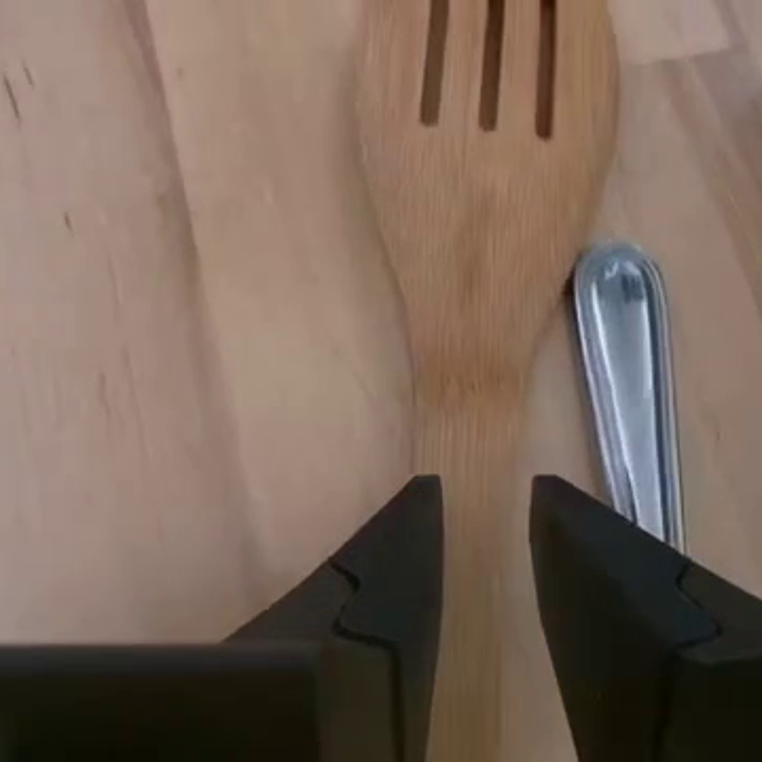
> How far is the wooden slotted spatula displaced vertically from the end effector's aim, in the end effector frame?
Up 3.5 cm.
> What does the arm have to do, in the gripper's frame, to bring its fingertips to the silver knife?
Right 2.9 cm, then up 0.4 cm, then forward 3.2 cm.
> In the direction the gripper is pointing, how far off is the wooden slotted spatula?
~4.6 cm.
